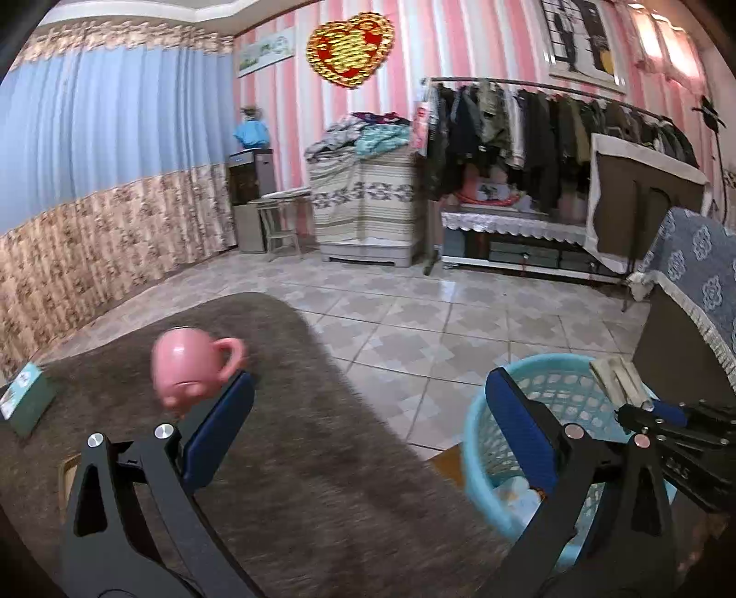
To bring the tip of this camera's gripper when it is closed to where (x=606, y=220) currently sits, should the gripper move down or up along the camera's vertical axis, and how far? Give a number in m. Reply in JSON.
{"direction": "up", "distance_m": 0.448}

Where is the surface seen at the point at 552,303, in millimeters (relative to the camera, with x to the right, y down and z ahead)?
(1074, 62, 1413)

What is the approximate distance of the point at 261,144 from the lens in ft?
7.85

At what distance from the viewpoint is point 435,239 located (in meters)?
2.07

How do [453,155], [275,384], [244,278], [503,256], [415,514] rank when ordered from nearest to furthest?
[415,514], [275,384], [453,155], [503,256], [244,278]

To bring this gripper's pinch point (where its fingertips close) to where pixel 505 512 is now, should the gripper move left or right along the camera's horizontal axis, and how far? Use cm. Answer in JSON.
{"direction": "right", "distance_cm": 9.3}

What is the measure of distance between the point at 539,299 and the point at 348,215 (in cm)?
139.5

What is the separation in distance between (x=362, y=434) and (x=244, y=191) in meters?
2.82

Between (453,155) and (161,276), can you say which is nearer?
(453,155)

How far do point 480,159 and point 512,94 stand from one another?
1.772 ft

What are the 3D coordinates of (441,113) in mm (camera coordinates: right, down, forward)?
(447, -1099, 1453)

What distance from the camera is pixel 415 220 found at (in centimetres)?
192.4

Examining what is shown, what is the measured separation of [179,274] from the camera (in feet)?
7.53

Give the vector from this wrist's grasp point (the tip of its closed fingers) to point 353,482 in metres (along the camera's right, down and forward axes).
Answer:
(-0.011, 0.104, 0.044)

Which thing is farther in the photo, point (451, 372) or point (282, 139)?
point (282, 139)

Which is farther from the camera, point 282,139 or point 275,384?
point 282,139

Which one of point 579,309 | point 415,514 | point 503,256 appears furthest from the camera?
point 503,256

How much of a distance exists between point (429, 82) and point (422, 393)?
1.88 metres

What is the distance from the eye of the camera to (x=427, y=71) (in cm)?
172.9

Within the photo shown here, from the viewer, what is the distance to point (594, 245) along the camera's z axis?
1.26 m

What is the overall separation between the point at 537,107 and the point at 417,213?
3.713ft

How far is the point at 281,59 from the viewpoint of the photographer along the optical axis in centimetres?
202.7

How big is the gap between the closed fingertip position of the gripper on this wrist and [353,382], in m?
0.91

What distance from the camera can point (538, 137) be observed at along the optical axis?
1277mm

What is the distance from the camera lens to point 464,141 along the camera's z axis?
1.47 metres

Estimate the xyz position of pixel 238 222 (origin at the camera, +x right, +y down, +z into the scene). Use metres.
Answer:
(-1.335, -0.716, 2.640)

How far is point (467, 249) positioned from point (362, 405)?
5.925 ft
